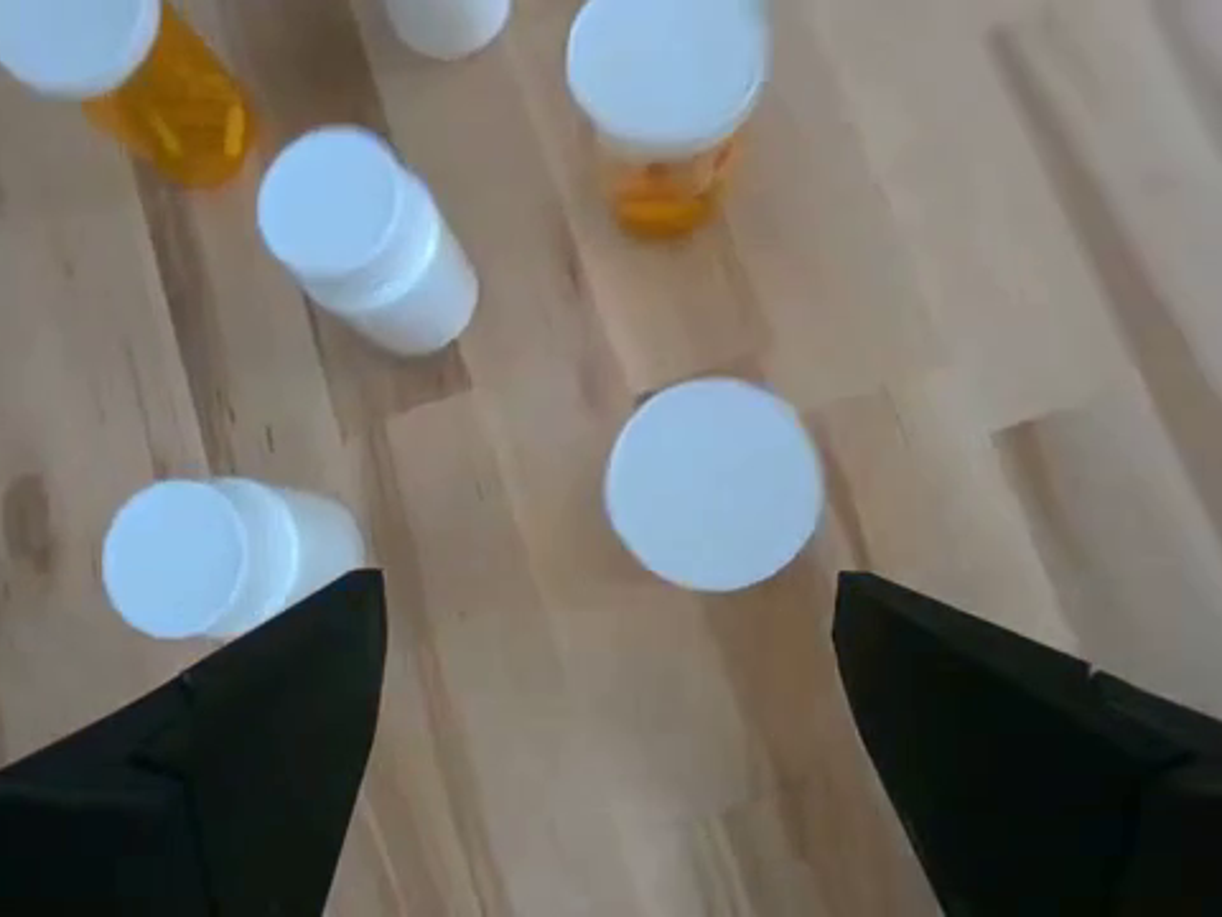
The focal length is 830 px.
### how far is the white bottle near (x=357, y=233) from the white cap near (x=714, y=485) in real life
Answer in cm. Roughly is fine. Format: JSON
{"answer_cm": 10}

### Give me the width of the white cap near (x=714, y=485), please. Answer in cm. Roughly is fine. Format: JSON
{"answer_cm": 4}

### Planning a pinch grasp: is the white bottle near (x=357, y=233) narrower than the 1.6 centimetres finger gap? Format: JSON
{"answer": false}

